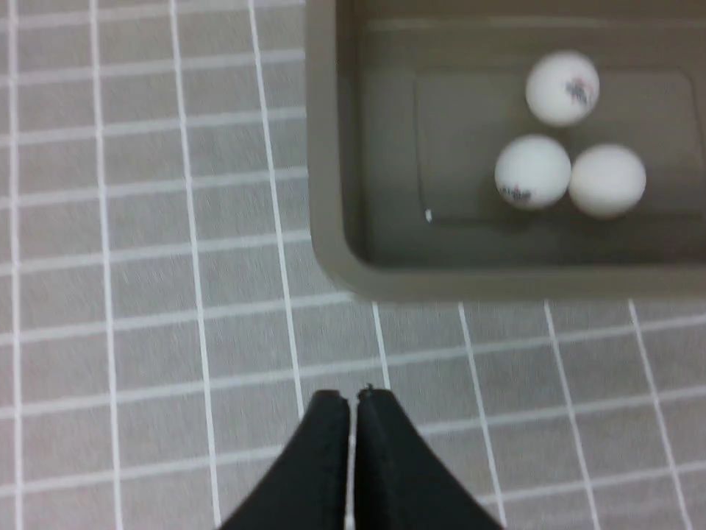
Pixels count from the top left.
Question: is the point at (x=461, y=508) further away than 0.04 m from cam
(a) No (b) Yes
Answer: (b)

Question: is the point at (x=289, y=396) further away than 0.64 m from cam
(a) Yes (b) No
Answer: (b)

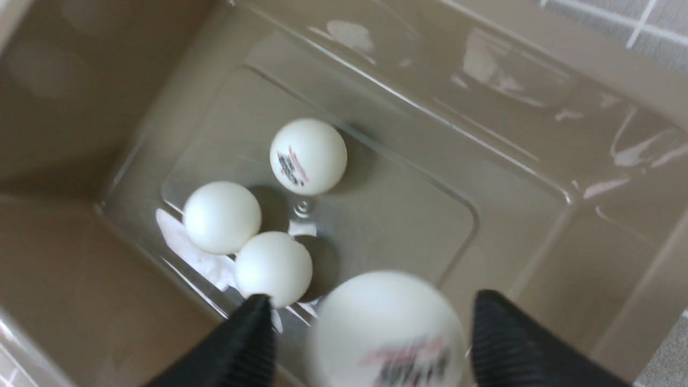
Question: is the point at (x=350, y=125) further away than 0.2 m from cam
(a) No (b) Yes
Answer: (b)

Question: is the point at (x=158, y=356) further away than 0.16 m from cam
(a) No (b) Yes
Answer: (b)

